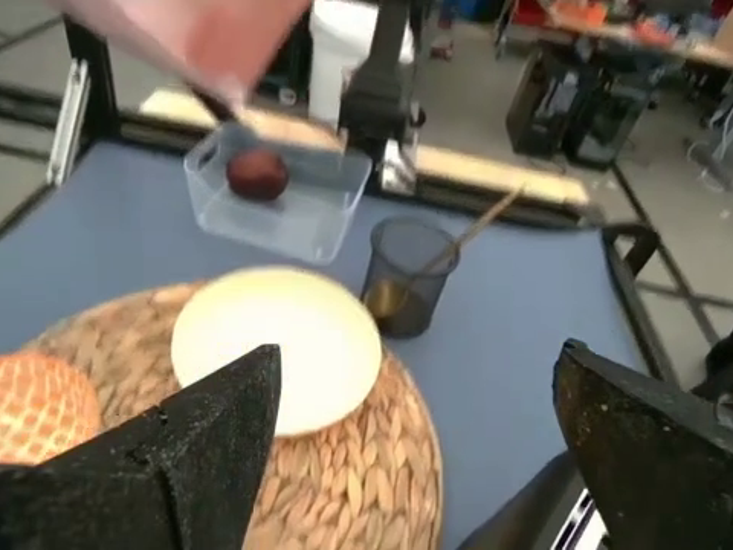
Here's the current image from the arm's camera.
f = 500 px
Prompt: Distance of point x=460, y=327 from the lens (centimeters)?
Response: 54 cm

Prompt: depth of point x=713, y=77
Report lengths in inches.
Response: 143 in

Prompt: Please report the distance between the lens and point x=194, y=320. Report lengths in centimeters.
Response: 45 cm

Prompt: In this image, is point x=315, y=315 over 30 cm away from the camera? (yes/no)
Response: yes

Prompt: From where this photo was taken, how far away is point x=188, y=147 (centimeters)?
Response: 67 cm

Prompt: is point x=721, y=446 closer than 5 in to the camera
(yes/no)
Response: yes

